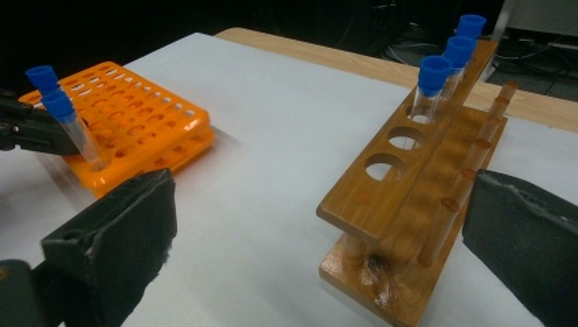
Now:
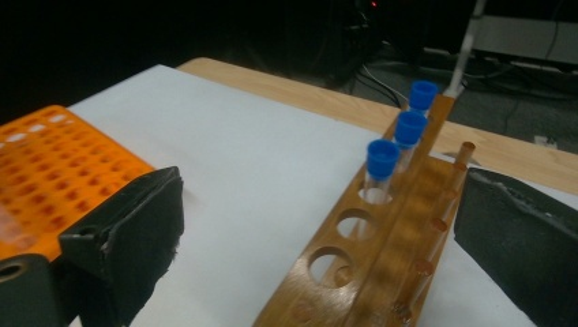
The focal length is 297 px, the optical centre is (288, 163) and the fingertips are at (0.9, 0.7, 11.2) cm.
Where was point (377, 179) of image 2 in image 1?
[427, 94]
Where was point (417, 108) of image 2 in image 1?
[466, 35]
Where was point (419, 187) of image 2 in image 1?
[455, 131]
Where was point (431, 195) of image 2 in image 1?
[468, 139]
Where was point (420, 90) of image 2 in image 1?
[468, 21]
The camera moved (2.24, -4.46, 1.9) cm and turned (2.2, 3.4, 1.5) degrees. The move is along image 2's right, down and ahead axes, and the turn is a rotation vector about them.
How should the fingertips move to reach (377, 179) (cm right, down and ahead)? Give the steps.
Same point in image 1: (427, 94)
Lens distortion: small
With the camera's turn undone = (427, 94) rotated by (-2.2, -3.4, -1.5) degrees = (403, 104)
Shift in y = 104 - 179 = -75 px
Pixels from centre = 104 - 163 = -59 px
Depth = (focal length * move down - pixels from centre * move ahead) / shift = (297 * (-4.46) - (-59) * 1.9) / (-75) = (-1324.62 - (-112.1)) / (-75) = -1212.52 / (-75) = 16.2 cm
Right of the camera = (x - centre x) * depth / focal length = (377 - 288) * 16.2 / 297 = 4.9 cm
Down from the camera = (y - centre y) * depth / focal length = (179 - 163) * 16.2 / 297 = 0.9 cm
Offset = (right, down, depth) - fingertips = (4.9, 0.9, 16.2) - (0.9, 0.7, 11.2) = (4.0, 0.2, 5.0) cm
If I closed now, would that point be between the fingertips? no
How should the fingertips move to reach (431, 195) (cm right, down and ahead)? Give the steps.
Same point in image 1: (468, 139)
Lens distortion: small
With the camera's turn undone = (468, 139) rotated by (-2.2, -3.4, -1.5) degrees = (444, 147)
Shift in y = 147 - 195 = -48 px
Pixels from centre = 147 - 163 = -16 px
Depth = (focal length * move down - pixels from centre * move ahead) / shift = (297 * (-4.46) - (-16) * 1.9) / (-48) = (-1324.62 - (-30.4)) / (-48) = -1294.22 / (-48) = 27.0 cm
Right of the camera = (x - centre x) * depth / focal length = (431 - 288) * 27.0 / 297 = 13.0 cm
Down from the camera = (y - centre y) * depth / focal length = (195 - 163) * 27.0 / 297 = 2.9 cm
Offset = (right, down, depth) - fingertips = (13.0, 2.9, 27.0) - (0.9, 0.7, 11.2) = (12.1, 2.2, 15.8) cm
If I closed now, would that point be between the fingertips? no
